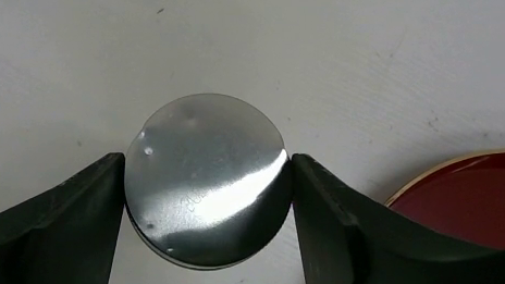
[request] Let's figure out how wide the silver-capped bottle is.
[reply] 5.3 centimeters
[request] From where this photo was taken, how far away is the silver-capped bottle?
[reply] 13.5 centimeters
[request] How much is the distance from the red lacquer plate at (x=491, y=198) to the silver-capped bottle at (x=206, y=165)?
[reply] 26.4 centimeters
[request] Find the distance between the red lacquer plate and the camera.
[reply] 30.3 centimeters
